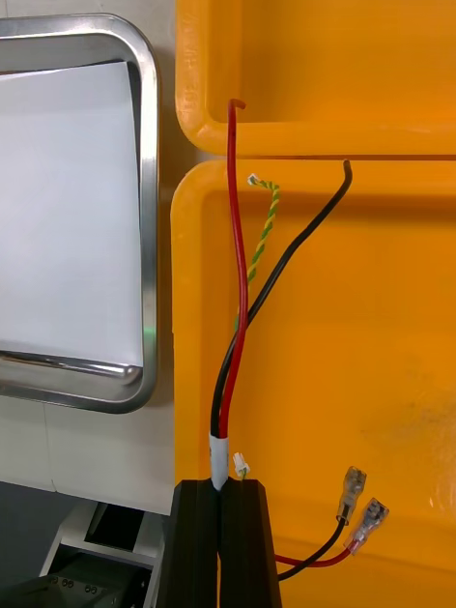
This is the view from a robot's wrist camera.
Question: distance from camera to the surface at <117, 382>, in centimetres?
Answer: Somewhere near 29.3 cm.

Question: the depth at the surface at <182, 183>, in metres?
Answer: Close to 0.195 m.

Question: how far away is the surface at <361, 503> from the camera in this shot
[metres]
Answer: I'd estimate 0.291 m.

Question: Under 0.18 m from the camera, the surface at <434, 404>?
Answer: No.

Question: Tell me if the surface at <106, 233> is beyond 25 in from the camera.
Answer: No.

